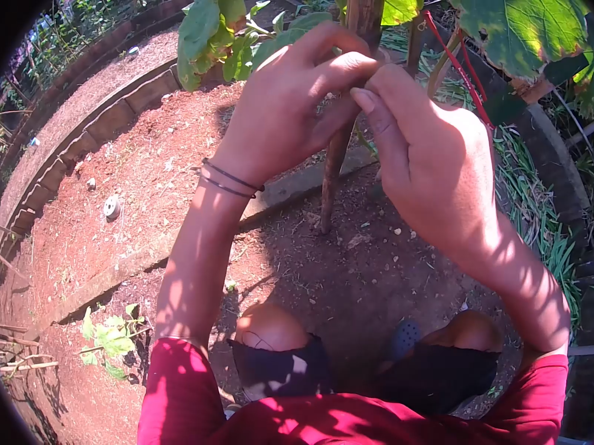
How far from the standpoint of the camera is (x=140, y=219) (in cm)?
81.3

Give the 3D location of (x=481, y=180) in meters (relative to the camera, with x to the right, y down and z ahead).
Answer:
(0.105, -0.025, 0.097)

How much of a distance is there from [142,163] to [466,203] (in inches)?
48.29

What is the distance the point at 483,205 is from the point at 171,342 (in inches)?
12.91

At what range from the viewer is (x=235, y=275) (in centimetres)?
70.7

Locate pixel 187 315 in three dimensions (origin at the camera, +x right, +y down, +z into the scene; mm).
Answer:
(-131, 108, 231)

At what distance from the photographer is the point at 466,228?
11.0cm

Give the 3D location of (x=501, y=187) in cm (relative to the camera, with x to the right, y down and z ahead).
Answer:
(115.3, -21.4, 89.3)

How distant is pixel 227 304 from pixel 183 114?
92.7 cm

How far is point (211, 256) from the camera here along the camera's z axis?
0.708 feet

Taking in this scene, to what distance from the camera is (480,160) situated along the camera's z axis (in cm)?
9.3

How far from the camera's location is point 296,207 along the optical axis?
764 millimetres

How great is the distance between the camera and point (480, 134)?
90mm

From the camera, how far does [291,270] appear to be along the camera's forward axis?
2.370 feet

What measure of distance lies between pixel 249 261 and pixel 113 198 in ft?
2.52

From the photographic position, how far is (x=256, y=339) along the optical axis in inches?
11.11

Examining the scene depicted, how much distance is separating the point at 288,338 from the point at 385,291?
1.721 feet
